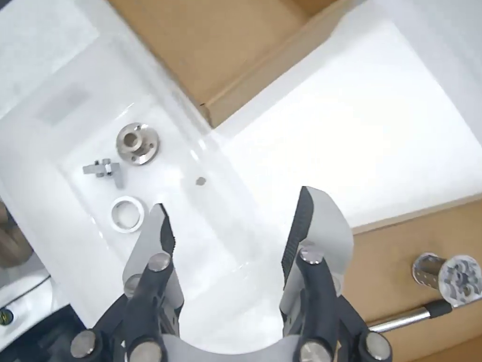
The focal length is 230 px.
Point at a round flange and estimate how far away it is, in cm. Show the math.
Position in the image: (137, 142)
Endpoints: (119, 132), (155, 154)
Size in pixels = √((155 - 119)² + (154 - 132)²) = 42 px
True size ≈ 5.2 cm
Depth = focal length × true size / size in pixels = 230 × 5.2 / 42 = 28.5 cm
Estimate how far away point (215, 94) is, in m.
0.303
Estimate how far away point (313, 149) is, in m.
0.301
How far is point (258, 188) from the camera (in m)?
0.301
